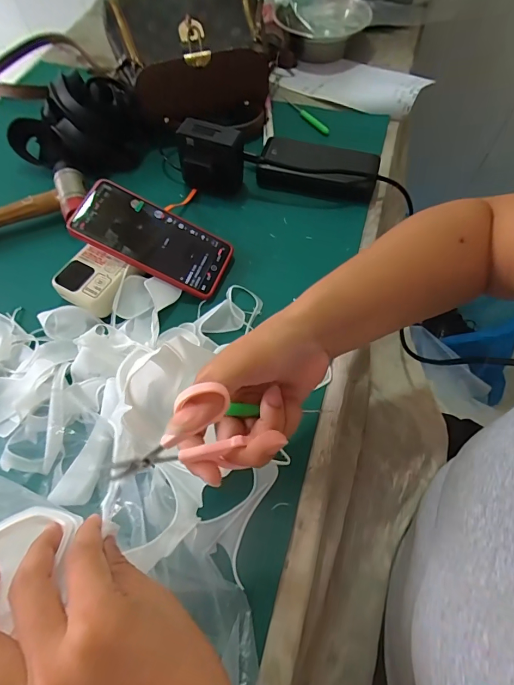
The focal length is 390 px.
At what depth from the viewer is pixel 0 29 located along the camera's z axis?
140.1 cm

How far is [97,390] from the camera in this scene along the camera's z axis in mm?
361

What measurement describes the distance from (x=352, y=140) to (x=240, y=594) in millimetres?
561

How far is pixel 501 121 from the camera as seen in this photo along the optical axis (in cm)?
93.2

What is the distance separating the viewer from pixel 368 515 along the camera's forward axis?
39.1 cm

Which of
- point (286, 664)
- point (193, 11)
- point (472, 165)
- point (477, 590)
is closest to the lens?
point (477, 590)

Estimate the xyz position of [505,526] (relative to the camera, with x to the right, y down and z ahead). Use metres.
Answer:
(0.135, 0.100, 0.210)

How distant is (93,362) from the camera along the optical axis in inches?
14.67

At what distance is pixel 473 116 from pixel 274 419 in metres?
0.978

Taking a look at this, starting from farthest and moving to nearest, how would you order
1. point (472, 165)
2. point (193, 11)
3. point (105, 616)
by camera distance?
1. point (472, 165)
2. point (193, 11)
3. point (105, 616)

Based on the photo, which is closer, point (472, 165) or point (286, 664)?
point (286, 664)

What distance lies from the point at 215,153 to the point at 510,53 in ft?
2.492

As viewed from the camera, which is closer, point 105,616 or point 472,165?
point 105,616

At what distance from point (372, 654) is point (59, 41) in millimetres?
1027

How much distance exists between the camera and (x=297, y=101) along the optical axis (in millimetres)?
619

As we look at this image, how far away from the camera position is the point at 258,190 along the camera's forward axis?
514mm

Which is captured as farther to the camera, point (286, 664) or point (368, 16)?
point (368, 16)

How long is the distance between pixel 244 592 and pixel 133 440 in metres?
0.148

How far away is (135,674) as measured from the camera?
0.521 feet

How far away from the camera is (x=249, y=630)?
0.920 feet

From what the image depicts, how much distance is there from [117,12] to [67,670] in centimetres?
73.7

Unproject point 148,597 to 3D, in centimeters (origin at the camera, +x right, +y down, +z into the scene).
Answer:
(-5.5, 12.8, 19.4)

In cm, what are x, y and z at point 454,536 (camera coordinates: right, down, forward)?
(12.0, 11.8, 23.5)
